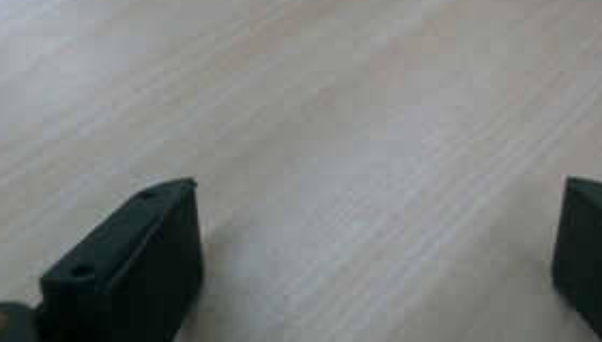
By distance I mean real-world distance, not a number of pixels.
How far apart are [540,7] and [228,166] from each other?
0.353 feet

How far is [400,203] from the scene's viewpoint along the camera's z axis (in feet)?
0.358

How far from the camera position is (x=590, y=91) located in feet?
0.402

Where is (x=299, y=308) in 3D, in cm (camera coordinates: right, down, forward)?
(0.0, 2.9, 9.9)

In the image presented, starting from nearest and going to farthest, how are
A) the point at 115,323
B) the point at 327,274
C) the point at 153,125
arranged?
the point at 115,323, the point at 327,274, the point at 153,125

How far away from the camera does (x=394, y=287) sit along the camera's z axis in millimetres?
99

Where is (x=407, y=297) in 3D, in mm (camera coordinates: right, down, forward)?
(23, 27, 98)

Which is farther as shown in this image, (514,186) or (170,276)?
(514,186)

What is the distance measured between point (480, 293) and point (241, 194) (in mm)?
59

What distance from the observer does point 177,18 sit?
0.144m

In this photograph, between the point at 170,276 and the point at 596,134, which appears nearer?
the point at 170,276

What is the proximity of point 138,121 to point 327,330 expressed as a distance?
0.072 m

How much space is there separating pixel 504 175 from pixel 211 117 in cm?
7.6

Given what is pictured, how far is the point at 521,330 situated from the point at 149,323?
7.3 cm

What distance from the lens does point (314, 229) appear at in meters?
0.107

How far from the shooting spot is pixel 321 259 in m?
0.104

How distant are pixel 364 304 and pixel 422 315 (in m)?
0.012

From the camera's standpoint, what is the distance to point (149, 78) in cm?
13.3

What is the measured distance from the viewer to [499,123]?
0.390 ft

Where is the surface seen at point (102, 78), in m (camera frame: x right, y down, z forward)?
(-0.055, -0.026, 0.134)

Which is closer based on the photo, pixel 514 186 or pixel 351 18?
pixel 514 186

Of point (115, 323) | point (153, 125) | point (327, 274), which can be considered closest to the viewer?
point (115, 323)

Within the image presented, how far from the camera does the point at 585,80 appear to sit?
0.407ft
